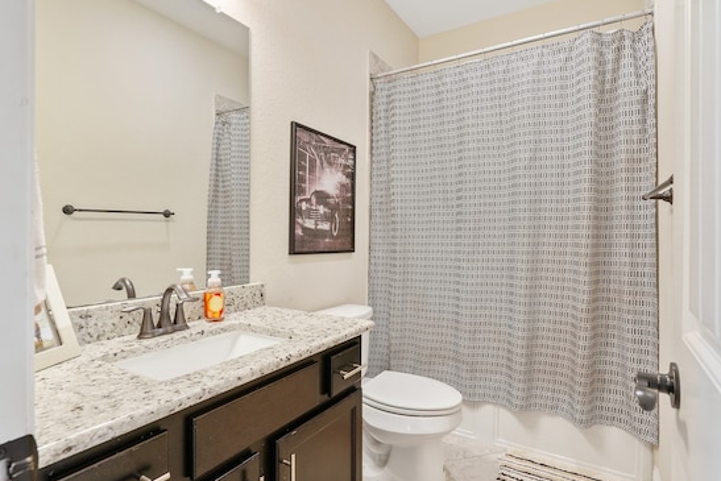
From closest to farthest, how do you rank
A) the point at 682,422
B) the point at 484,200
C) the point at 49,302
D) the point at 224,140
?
the point at 682,422 → the point at 49,302 → the point at 224,140 → the point at 484,200

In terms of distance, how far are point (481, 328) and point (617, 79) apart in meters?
1.43

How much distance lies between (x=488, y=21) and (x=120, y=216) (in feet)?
8.77

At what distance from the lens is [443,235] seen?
2.23m

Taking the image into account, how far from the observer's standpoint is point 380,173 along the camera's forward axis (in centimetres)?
244

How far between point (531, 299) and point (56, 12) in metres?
2.16

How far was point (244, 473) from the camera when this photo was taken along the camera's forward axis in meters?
0.89

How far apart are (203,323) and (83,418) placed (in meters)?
0.70

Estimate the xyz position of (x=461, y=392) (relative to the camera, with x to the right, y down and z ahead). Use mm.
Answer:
(598, 888, 2145)

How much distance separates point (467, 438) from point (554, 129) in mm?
1803

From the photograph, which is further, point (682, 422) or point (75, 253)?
point (75, 253)

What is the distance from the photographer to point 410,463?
1.68 metres

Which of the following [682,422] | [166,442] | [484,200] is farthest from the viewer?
[484,200]

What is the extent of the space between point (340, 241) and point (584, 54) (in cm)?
156

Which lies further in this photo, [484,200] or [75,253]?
[484,200]

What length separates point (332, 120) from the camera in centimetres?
211

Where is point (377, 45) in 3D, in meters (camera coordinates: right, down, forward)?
(0.12, -1.26, 2.47)

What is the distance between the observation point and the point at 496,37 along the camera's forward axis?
2.67 metres

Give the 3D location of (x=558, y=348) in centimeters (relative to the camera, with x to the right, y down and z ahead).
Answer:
(103, 56, 189)

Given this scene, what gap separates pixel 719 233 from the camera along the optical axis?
378 mm

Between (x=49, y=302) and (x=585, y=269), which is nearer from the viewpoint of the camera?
(x=49, y=302)

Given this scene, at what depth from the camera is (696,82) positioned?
0.47 metres

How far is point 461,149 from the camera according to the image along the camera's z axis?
86.0 inches
